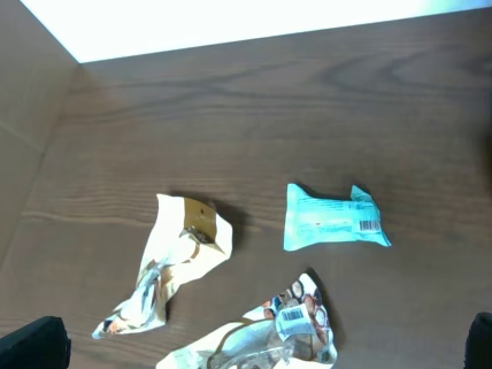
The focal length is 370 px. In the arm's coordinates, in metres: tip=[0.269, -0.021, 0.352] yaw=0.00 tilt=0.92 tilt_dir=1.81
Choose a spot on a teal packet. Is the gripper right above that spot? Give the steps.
Teal packet: pixel (322, 220)
Where the gripper would land: (338, 367)
Error right in the image ≈ -0.002 m
Error up in the image ≈ 0.161 m
Image right, in the arm's axes = (cos(yaw), sin(yaw)) = (cos(0.00), sin(0.00)) = (1.000, 0.000)
Image up, in the arm's axes = (-sin(yaw), cos(yaw)) = (0.000, 1.000)
Move = error right × image right + error up × image up = -0.002 × (1.000, 0.000) + 0.161 × (0.000, 1.000) = (-0.002, 0.161) m
Target = tip + move = (0.269, -0.021) + (-0.002, 0.161) = (0.267, 0.140) m
Length of the move = √((-0.002)² + 0.161²) = 0.161 m
Lined up (within 0.02 m)? 0.161 ≥ 0.02, so no
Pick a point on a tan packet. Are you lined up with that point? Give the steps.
Tan packet: pixel (189, 241)
Where the gripper would land: (338, 367)
Error right in the image ≈ -0.170 m
Error up in the image ≈ 0.146 m
Image right, in the arm's axes = (cos(yaw), sin(yaw)) = (cos(0.00), sin(0.00)) = (1.000, 0.000)
Image up, in the arm's axes = (-sin(yaw), cos(yaw)) = (0.000, 1.000)
Move = error right × image right + error up × image up = -0.170 × (1.000, 0.000) + 0.146 × (0.000, 1.000) = (-0.170, 0.146) m
Target = tip + move = (0.269, -0.021) + (-0.170, 0.146) = (0.099, 0.125) m
Length of the move = √((-0.170)² + 0.146²) = 0.224 m
Lined up (within 0.02 m)? 0.224 ≥ 0.02, so no
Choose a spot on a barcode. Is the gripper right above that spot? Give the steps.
Barcode: pixel (364, 224)
Where the gripper would land: (338, 367)
Error right in the image ≈ 0.046 m
Error up in the image ≈ 0.151 m
Image right, in the arm's axes = (cos(yaw), sin(yaw)) = (cos(0.00), sin(0.00)) = (1.000, 0.000)
Image up, in the arm's axes = (-sin(yaw), cos(yaw)) = (0.000, 1.000)
Move = error right × image right + error up × image up = 0.046 × (1.000, 0.000) + 0.151 × (0.000, 1.000) = (0.046, 0.151) m
Target = tip + move = (0.269, -0.021) + (0.046, 0.151) = (0.315, 0.130) m
Length of the move = √(0.046² + 0.151²) = 0.158 m
Lined up (within 0.02 m)? 0.158 ≥ 0.02, so no
